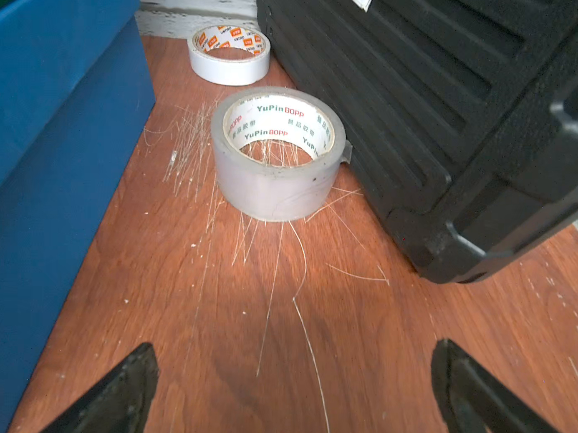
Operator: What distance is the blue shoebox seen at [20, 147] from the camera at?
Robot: 0.116 m
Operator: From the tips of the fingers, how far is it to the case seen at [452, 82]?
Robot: 0.127 m
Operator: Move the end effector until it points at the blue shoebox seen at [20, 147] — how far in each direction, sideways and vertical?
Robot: left: 0.117 m, up: 0.054 m
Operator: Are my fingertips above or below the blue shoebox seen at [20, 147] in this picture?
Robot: below
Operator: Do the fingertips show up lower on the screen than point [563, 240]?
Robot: yes
